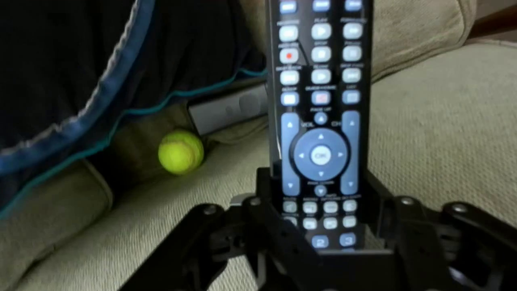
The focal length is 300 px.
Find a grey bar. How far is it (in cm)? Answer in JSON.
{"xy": [225, 108], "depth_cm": 41.1}
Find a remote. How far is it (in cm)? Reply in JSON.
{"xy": [321, 121], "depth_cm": 13.8}
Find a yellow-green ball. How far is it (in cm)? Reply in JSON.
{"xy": [181, 152], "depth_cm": 40.8}
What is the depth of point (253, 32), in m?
0.384
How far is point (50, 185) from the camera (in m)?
0.337
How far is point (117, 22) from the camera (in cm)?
22.6
